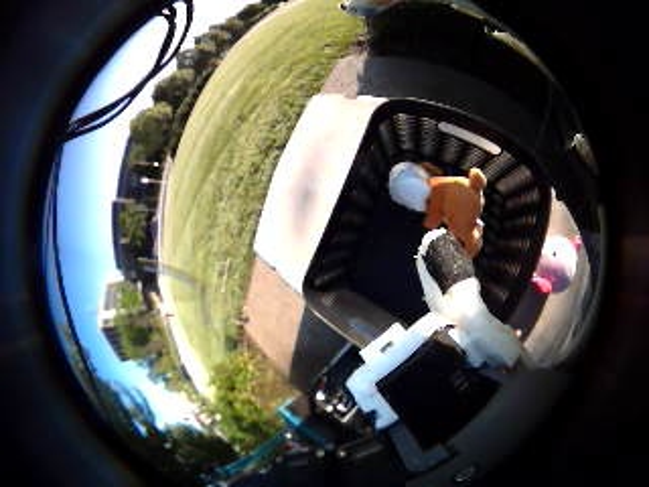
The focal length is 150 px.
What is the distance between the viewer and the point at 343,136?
0.344 metres

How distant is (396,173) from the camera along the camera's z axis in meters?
0.228

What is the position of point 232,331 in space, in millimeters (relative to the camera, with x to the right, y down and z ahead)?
(-1401, 1416, 1915)

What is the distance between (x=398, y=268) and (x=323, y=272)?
154 mm

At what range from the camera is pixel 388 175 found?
0.986 ft

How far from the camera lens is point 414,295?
0.275 metres

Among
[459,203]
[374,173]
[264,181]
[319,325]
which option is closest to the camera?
[459,203]

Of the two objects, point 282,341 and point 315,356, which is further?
point 282,341

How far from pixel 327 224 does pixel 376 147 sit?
0.152 m

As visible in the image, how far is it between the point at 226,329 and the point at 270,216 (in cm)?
261.6

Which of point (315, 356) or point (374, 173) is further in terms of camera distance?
point (315, 356)

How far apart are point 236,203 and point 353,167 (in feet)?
5.677

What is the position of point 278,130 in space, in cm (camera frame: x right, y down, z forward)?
(-40.1, -97.9, 117.2)

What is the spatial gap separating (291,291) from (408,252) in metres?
1.083

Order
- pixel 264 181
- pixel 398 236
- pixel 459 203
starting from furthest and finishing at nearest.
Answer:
pixel 264 181 > pixel 398 236 > pixel 459 203

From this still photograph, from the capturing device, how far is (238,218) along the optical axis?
5.044 feet

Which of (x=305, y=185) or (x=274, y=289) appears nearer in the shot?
(x=305, y=185)

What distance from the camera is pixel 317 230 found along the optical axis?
395mm

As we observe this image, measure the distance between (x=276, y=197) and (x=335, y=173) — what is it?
0.212 meters

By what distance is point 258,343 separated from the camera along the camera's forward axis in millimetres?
1554

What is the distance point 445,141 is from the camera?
0.608 feet

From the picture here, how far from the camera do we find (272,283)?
131.3 centimetres

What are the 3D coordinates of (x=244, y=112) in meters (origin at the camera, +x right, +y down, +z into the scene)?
(-1.097, -1.762, 1.578)
